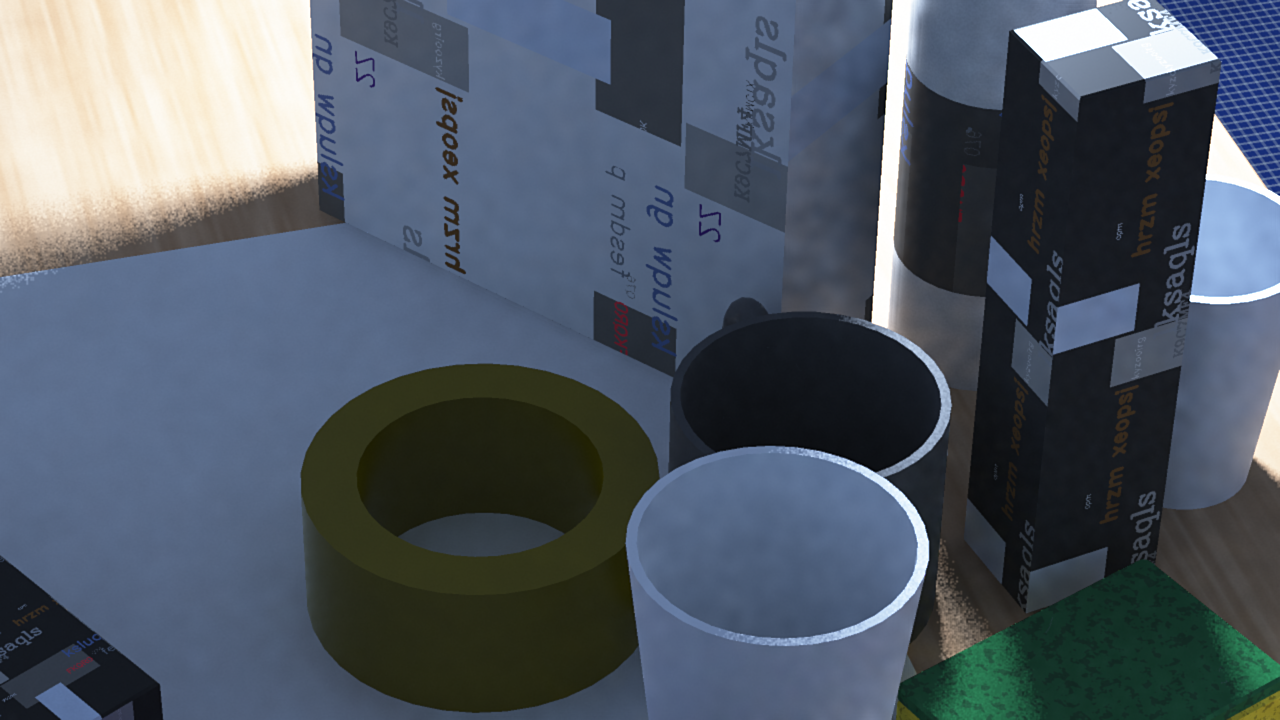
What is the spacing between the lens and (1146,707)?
3.647 feet

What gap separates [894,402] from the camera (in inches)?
46.41

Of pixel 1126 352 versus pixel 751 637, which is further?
pixel 1126 352

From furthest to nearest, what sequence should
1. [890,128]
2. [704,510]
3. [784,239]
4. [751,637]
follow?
[890,128], [784,239], [704,510], [751,637]

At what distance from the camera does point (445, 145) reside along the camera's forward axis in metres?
1.282

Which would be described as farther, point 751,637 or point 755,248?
point 755,248

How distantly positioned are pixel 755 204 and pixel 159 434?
0.701 ft

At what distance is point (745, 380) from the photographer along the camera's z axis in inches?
46.57

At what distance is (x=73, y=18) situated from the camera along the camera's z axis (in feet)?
4.725

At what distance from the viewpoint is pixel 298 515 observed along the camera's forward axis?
121.3cm

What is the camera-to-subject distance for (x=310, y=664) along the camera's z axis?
115.8cm

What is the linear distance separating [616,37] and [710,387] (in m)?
0.119

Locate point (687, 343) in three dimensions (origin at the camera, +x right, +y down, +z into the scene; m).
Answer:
(0.016, -0.006, 1.257)

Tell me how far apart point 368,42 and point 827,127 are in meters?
0.176

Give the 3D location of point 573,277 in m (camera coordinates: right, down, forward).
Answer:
(-0.023, -0.028, 1.276)

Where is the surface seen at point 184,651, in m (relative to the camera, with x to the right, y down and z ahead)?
(-0.141, 0.090, 1.162)

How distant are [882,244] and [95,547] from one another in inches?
12.18

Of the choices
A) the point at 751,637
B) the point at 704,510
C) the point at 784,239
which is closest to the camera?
the point at 751,637

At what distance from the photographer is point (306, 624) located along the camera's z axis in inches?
46.15

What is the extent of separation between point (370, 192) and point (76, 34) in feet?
0.580

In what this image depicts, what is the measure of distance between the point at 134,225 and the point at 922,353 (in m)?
0.323

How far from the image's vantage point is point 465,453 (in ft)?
3.933

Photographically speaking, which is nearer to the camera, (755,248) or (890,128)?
(755,248)
